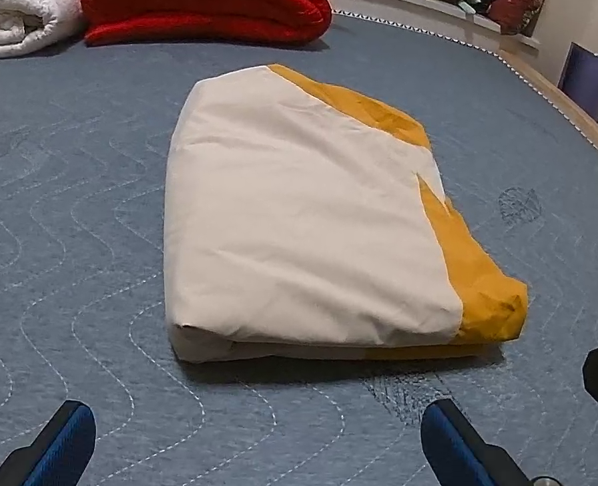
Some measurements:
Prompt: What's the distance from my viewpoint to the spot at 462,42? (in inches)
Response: 54.0 inches

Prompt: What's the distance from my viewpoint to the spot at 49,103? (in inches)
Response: 22.6 inches

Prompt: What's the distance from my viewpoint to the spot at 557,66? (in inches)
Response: 50.3 inches

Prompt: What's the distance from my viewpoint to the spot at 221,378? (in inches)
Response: 11.4 inches

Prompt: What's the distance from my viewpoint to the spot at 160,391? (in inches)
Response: 10.7 inches

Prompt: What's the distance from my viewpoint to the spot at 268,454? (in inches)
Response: 9.9 inches

